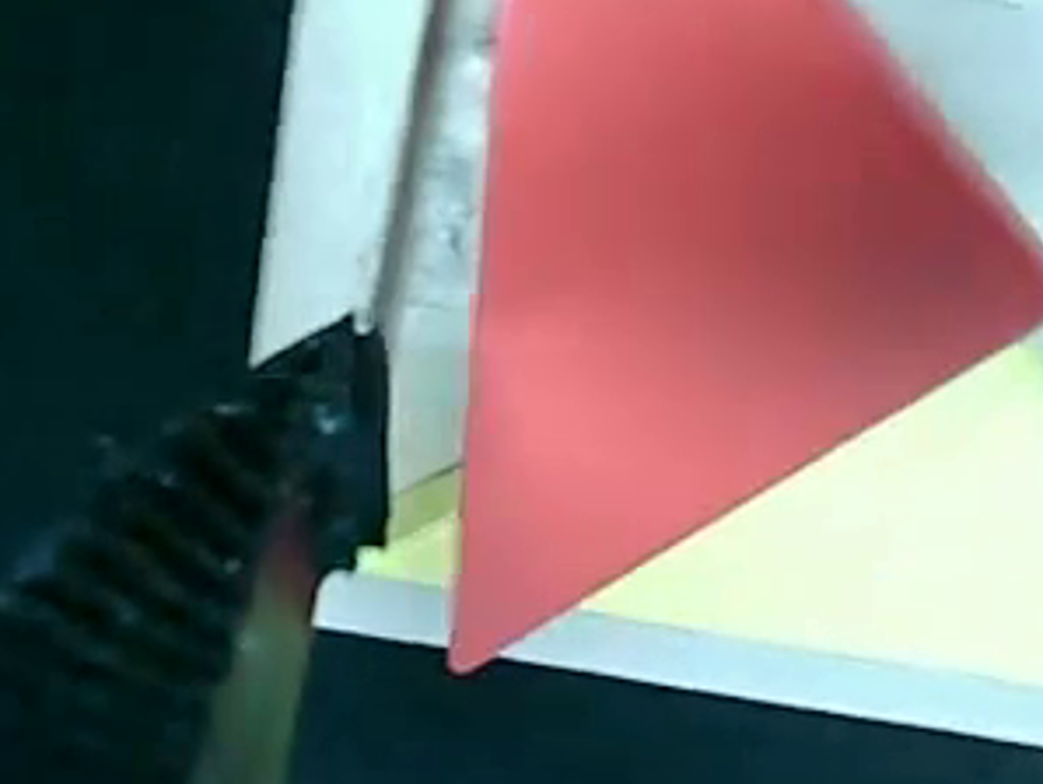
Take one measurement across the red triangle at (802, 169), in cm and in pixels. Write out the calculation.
Actual span ≈ 4.6 cm
Opposite edges: (489, 149), (992, 182)
Span in the image = √((992 - 489)² + (182 - 149)²) = 504 px
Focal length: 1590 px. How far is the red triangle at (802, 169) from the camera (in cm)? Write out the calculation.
Depth = focal length × actual span / span in the image = 1590 × 4.6 / 504 = 14.5 cm
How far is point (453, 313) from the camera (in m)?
0.16
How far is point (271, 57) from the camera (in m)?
0.15
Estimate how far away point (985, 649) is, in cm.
18.6
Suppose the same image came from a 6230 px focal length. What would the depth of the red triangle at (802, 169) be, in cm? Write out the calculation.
Depth = focal length × actual span / span in the image = 6230 × 4.6 / 504 = 56.9 cm
